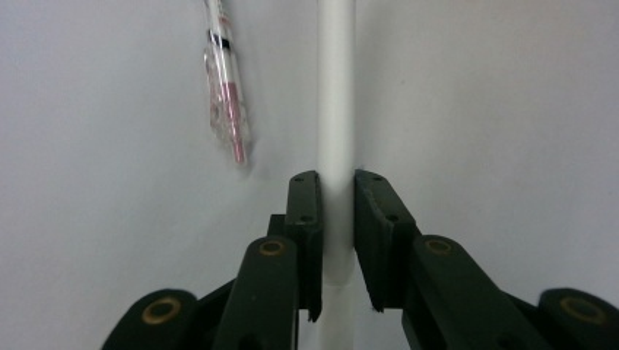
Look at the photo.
**Estimate how far from the lens the smooth white cylindrical pen at column 336, row 94 is.**
8.5 cm

**Estimate how far from the lens point column 101, row 299 is.**
13.6 cm

**Estimate how far from the lens point column 130, row 108 is.**
15.1 cm

**Estimate how far from the lens point column 391, row 28 is.**
15.2 cm

**Estimate how far from the lens point column 386, row 117 is.**
14.4 cm

